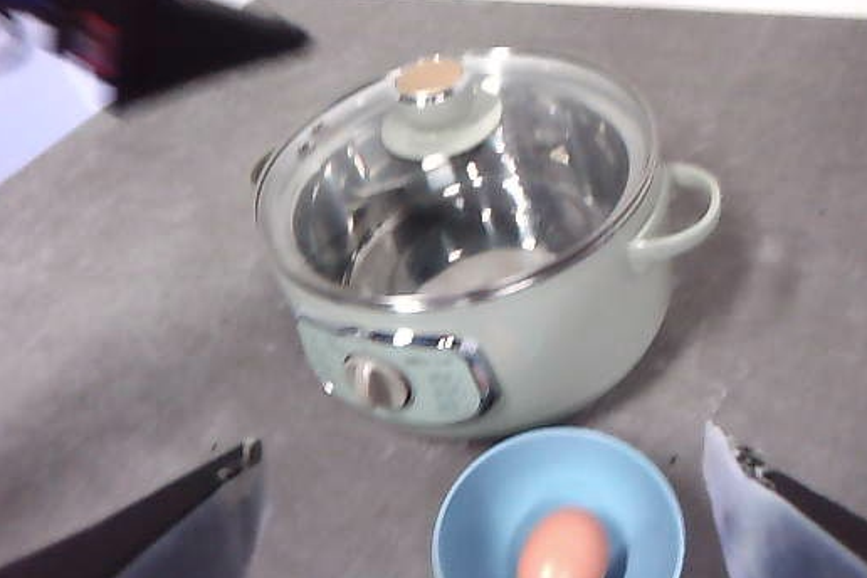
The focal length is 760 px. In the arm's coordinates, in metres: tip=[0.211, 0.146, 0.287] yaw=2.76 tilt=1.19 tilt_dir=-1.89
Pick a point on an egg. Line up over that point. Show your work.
Egg: pixel (562, 565)
Going straight down, the gripper lands: below the picture
Error right in the picture ≈ 0.000 m
Error up in the picture ≈ 0.103 m
Picture right, in the arm's axes = (cos(yaw), sin(yaw)) = (cos(2.76), sin(2.76)) = (-0.928, 0.372)
Picture up, in the arm's axes = (-sin(yaw), cos(yaw)) = (-0.372, -0.928)
Move = error right × picture right + error up × picture up = 0.000 × (-0.928, 0.372) + 0.103 × (-0.372, -0.928) = (-0.038, -0.096) m
Target = tip + move = (0.211, 0.146) + (-0.038, -0.096) = (0.173, 0.050) m
Length of the move = √((-0.038)² + (-0.096)²) = 0.103 m
Lined up already (within 0.02 m)? 0.103 ≥ 0.02, so no
